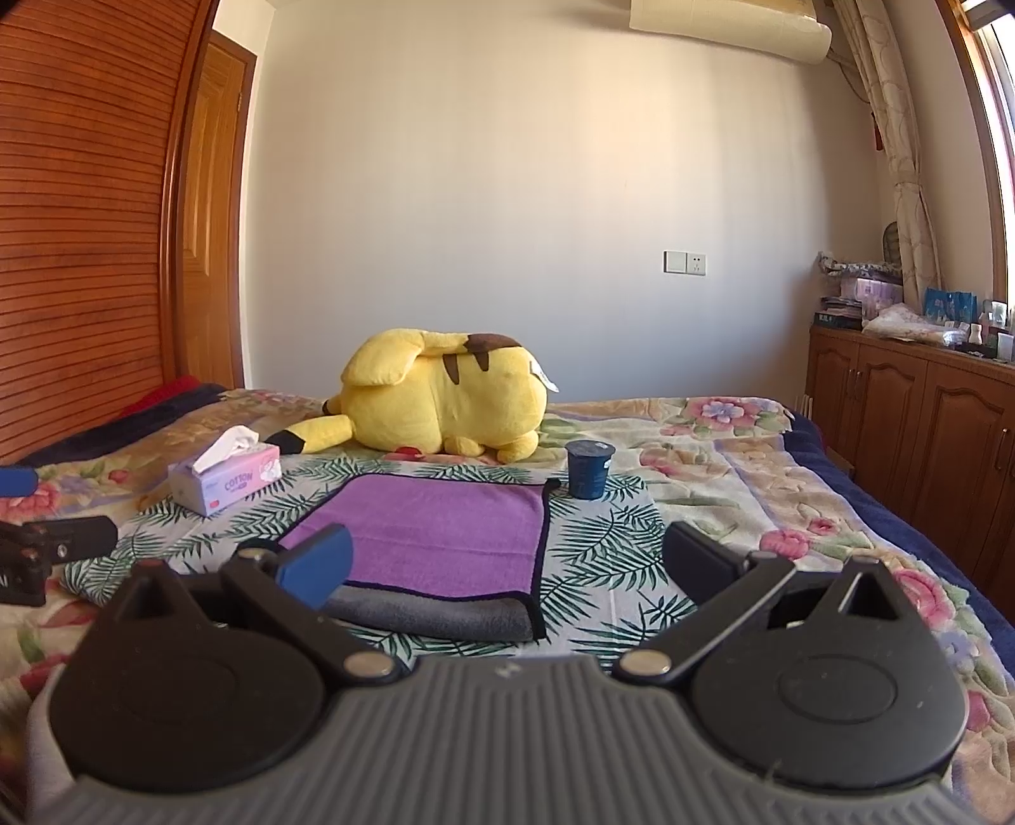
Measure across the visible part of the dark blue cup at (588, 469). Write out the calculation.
Real size ≈ 5.2 cm
Endpoints: (568, 469), (608, 469)
Size in pixels = 608 − 568 = 40 px
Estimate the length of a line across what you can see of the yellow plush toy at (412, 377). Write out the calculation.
Real size ≈ 21.4 cm
Endpoints: (410, 446), (415, 329)
Size in pixels = √((415 − 410)² + (446 − 329)²) = 117 px
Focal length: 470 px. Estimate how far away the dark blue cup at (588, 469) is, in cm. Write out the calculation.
Depth = focal length × real size ÷ size in pixels = 470 × 5.2 ÷ 40 = 61.1 cm
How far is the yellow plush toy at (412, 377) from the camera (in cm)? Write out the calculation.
Depth = focal length × real size ÷ size in pixels = 470 × 21.4 ÷ 117 = 86.0 cm
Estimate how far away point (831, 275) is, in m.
1.511
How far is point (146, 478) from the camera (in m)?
0.597
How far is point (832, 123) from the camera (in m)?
1.387
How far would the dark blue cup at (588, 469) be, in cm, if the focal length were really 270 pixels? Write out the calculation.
Depth = focal length × real size ÷ size in pixels = 270 × 5.2 ÷ 40 = 35.1 cm
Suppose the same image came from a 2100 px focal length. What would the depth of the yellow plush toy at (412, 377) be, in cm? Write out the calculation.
Depth = focal length × real size ÷ size in pixels = 2100 × 21.4 ÷ 117 = 384.1 cm
